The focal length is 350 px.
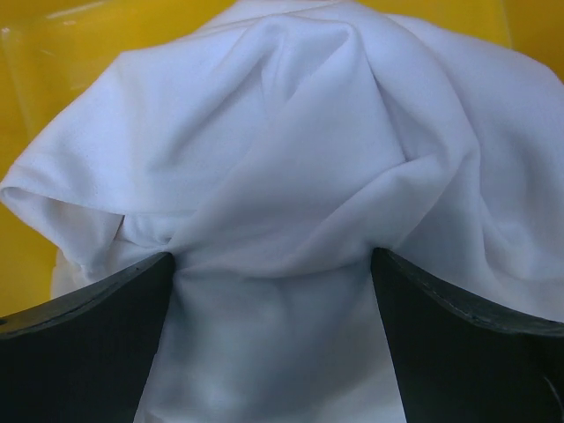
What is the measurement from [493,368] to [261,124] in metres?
0.10

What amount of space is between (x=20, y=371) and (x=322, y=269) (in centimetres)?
9.6

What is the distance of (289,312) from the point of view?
0.14 meters

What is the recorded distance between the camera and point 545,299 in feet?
0.45

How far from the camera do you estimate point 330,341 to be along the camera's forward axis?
146 millimetres

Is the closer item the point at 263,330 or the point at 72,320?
the point at 72,320

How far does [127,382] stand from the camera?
0.346 feet

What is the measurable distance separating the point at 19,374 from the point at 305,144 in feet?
0.32

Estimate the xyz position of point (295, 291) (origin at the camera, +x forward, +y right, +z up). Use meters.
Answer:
(0.138, 0.005, -0.030)

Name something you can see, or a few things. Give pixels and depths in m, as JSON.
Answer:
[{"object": "yellow tray wall", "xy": [53, 53], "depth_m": 0.158}]

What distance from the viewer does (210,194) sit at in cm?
12.6

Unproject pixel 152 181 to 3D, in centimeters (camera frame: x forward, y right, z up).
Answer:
(12.6, -4.8, 1.2)

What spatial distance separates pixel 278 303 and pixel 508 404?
0.09 metres

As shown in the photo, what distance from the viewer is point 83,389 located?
8.3 cm

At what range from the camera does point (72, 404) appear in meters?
0.08

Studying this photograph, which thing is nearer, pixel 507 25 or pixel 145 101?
pixel 145 101

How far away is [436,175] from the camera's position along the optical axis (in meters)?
0.12
